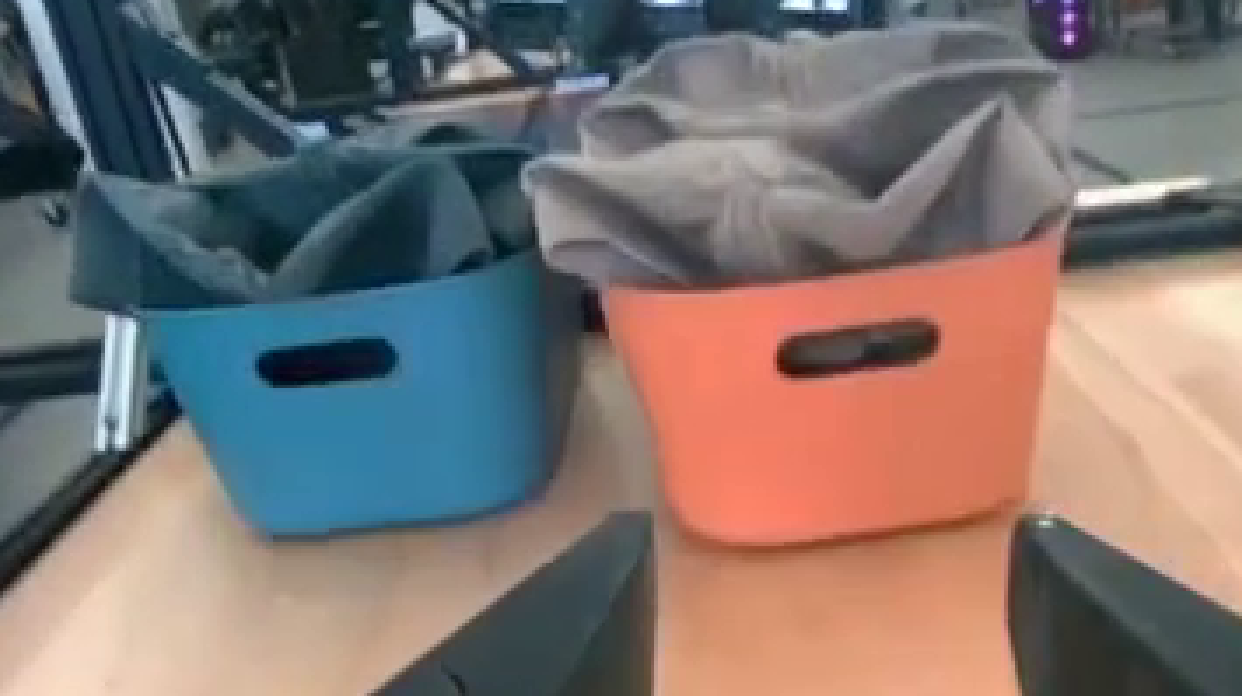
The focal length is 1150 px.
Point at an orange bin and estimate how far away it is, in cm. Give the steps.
Pixel: (841, 389)
Edges: (652, 423), (1040, 368)
Span in the image = sqrt((1040 - 652)^2 + (423 - 368)^2) = 392 px
Actual span ≈ 15.6 cm
Distance from the camera = focal length * actual span / span in the image = 1150 * 15.6 / 392 = 45.8 cm
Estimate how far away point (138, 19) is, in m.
0.691
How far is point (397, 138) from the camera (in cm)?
51.4
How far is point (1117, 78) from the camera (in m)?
5.466
